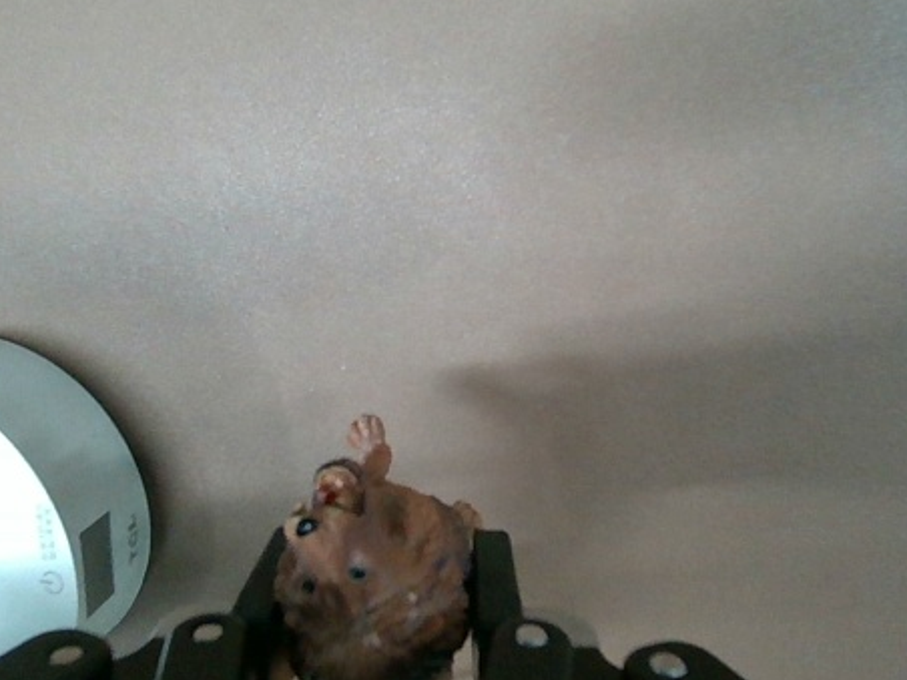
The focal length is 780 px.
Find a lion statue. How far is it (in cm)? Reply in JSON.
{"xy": [380, 606], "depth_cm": 11.7}
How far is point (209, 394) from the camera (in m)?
0.233
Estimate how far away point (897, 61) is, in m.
0.176
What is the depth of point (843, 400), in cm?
19.5
